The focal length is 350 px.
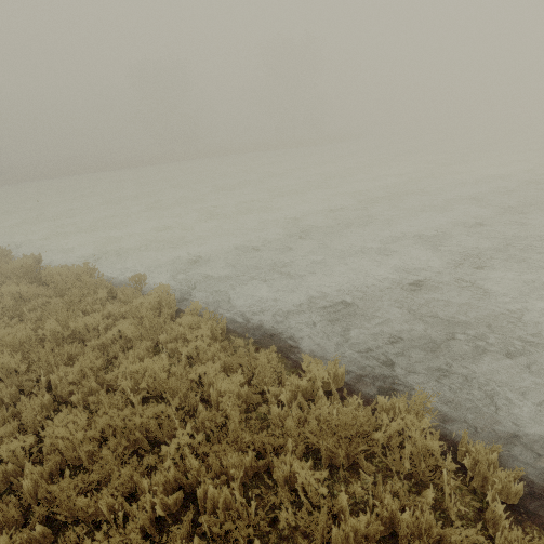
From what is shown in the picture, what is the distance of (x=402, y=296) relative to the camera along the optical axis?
7584 millimetres

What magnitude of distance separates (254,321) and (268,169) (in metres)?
26.7

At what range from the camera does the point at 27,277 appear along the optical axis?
353 inches

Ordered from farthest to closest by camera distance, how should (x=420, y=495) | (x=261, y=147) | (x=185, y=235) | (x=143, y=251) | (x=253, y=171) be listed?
(x=261, y=147)
(x=253, y=171)
(x=185, y=235)
(x=143, y=251)
(x=420, y=495)

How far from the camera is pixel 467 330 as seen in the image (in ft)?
20.9

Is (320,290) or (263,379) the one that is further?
(320,290)

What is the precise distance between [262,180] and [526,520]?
2480 cm

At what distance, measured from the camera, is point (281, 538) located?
11.2 ft

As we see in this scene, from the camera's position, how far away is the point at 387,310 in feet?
23.4

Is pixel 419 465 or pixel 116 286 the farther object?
pixel 116 286

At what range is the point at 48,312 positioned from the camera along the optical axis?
23.8 feet

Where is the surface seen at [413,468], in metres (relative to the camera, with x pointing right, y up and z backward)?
(1.44, -2.01, -3.76)

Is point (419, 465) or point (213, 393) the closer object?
point (419, 465)

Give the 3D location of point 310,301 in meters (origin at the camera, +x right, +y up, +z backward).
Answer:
(0.83, -0.62, -7.72)

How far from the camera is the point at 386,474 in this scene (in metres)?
3.93

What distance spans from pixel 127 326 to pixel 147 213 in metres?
14.1

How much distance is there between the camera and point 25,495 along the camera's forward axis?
3.77m

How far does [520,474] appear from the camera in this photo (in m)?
3.64

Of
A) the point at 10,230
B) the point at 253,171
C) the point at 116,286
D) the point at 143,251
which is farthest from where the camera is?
the point at 253,171

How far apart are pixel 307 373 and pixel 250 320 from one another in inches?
92.5

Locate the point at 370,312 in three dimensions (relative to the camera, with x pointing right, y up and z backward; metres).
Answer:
(1.95, -0.78, -7.13)
